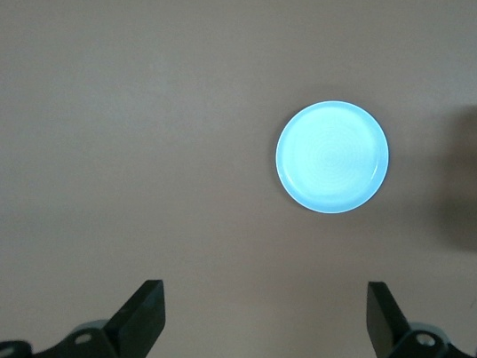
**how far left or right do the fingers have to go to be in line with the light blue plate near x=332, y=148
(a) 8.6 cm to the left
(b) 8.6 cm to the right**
(b) 8.6 cm to the right

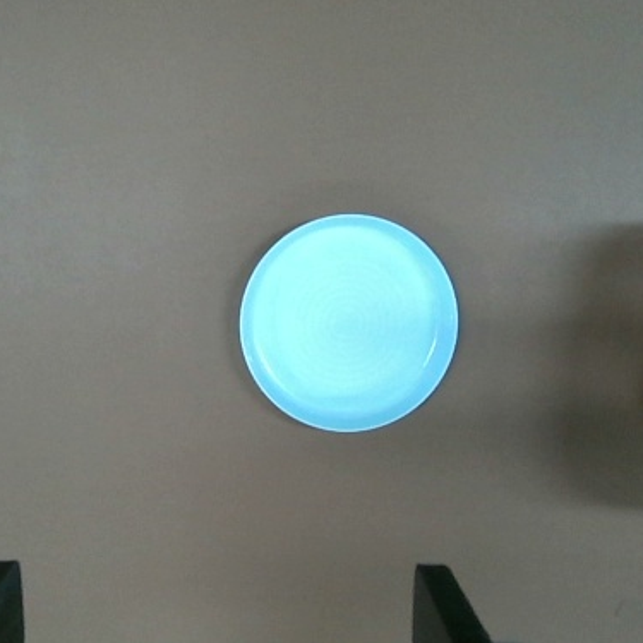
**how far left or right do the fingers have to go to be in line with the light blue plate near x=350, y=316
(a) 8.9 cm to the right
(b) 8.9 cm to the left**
(a) 8.9 cm to the right

